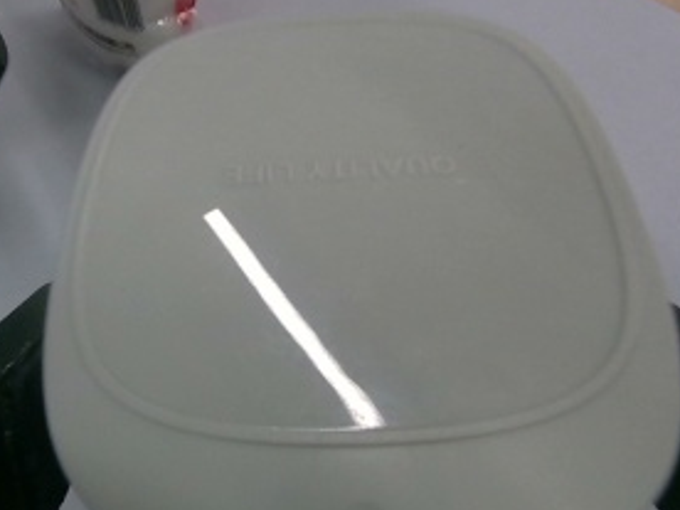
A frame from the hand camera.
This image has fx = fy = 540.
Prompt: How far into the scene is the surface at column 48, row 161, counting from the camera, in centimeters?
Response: Approximately 23.4 cm.

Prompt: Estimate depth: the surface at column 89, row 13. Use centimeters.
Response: Depth: 22.7 cm.

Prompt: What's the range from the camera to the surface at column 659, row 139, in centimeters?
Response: Estimated at 24.1 cm.

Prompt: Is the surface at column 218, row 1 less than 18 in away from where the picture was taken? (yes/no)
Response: yes

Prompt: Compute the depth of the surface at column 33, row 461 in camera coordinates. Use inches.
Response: 2.8 in from the camera.

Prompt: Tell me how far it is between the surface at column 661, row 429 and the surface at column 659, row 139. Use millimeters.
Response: Straight line: 202 mm.

